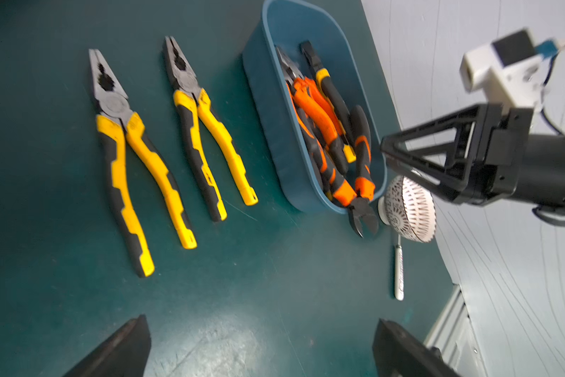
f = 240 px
Under 200 millimeters from my fingertips to the small blue plastic storage box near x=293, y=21?

Nope

